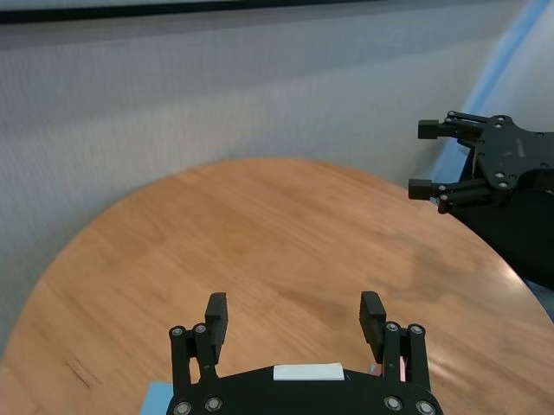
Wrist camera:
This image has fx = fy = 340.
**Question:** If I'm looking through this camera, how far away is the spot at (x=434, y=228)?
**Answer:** I'd estimate 0.500 meters.

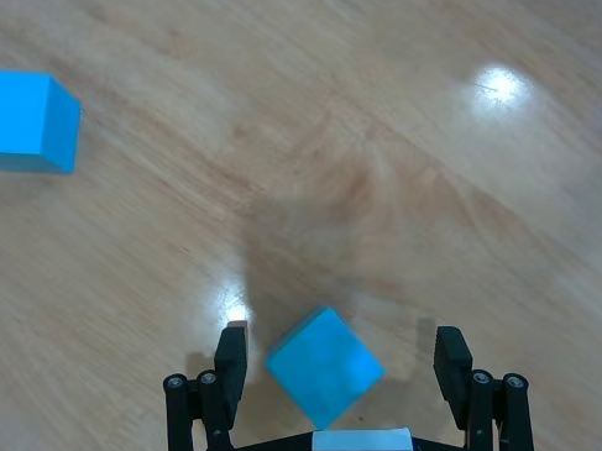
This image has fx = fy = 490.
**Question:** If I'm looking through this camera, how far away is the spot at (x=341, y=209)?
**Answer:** I'd estimate 0.204 meters.

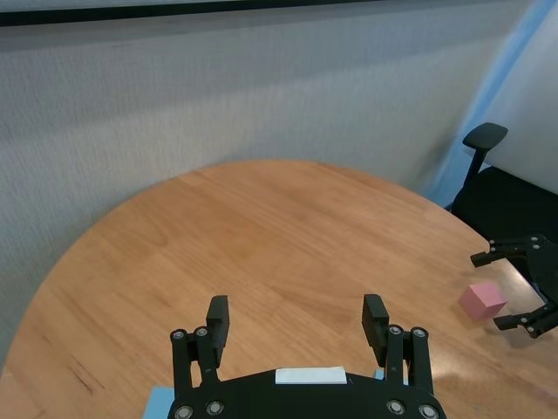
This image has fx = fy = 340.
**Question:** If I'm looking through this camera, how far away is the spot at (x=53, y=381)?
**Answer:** I'd estimate 0.305 meters.

